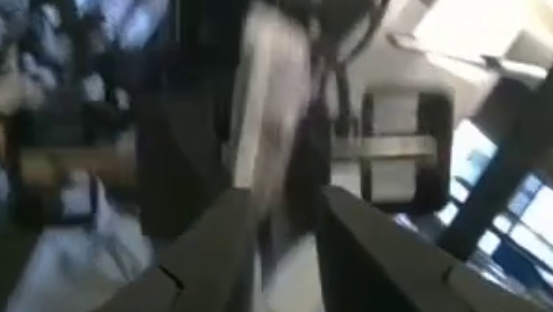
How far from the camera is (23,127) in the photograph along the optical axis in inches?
9.58

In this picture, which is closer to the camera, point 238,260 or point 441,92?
point 238,260

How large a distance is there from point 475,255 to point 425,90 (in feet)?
1.343

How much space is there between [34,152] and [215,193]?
0.092 m

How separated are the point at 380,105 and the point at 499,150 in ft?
1.306

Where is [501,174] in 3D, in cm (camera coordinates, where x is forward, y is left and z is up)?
(62.0, -22.2, -1.7)

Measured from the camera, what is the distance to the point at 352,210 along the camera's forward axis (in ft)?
0.313

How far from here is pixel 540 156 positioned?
614 mm

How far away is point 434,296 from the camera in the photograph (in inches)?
2.71

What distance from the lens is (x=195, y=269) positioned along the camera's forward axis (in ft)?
0.241

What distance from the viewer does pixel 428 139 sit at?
26.1cm

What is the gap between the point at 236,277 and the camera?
2.85 inches

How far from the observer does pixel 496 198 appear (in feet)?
2.039

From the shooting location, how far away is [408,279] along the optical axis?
2.86 inches

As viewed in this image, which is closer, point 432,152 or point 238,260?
point 238,260

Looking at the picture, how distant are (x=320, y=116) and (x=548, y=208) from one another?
5114mm

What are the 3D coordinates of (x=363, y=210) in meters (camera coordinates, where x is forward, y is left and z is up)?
(0.096, -0.013, -0.008)

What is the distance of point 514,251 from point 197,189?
507.2 centimetres

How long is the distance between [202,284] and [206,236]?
14mm

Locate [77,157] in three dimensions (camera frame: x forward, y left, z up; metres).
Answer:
(0.243, 0.081, -0.001)
